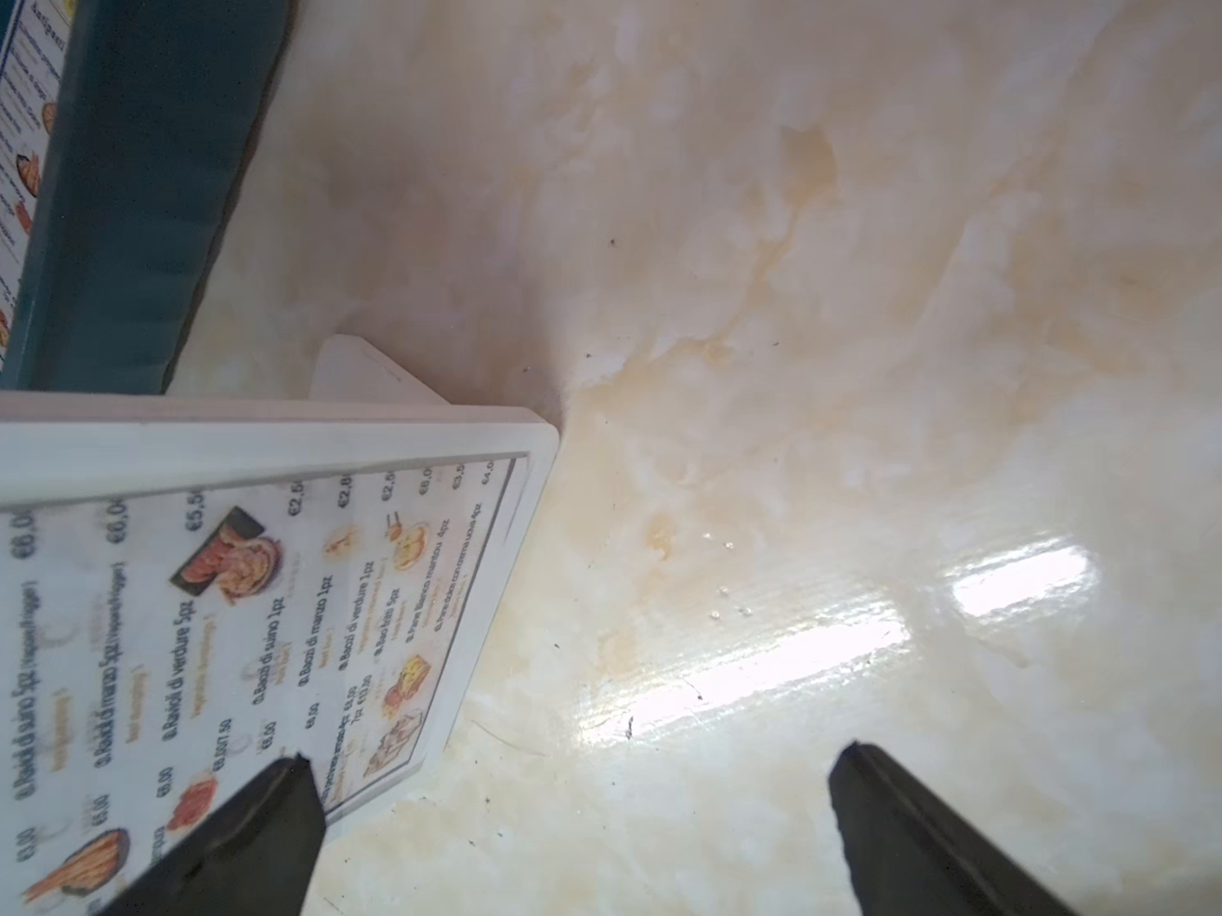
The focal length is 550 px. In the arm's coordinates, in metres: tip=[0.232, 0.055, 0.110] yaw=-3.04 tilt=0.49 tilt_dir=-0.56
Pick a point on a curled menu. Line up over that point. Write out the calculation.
Curled menu: at (69, 665)
Going straight down, the gripper lands at: (701, 575)
Error right in the picture ≈ -0.098 m
Error up in the picture ≈ 0.012 m (as if seen from straight overhead; perspective puts the point's pixel below the landing spot)
Picture right, in the arm's axes = (cos(yaw), sin(yaw)) = (cos(-3.04), sin(-3.04)) = (-0.995, -0.101)
Picture up, in the arm's axes = (-sin(yaw), cos(yaw)) = (0.101, -0.995)
Move = error right × picture right + error up × picture up = -0.098 × (-0.995, -0.101) + 0.012 × (0.101, -0.995) = (0.099, -0.002) m
New position = tip + move = (0.232, 0.055) + (0.099, -0.002) = (0.331, 0.053) m
Distance to move = √(0.099² + (-0.002)²) = 0.099 m
Lined up already (within 0.02 m)? 0.099 ≥ 0.02, so no
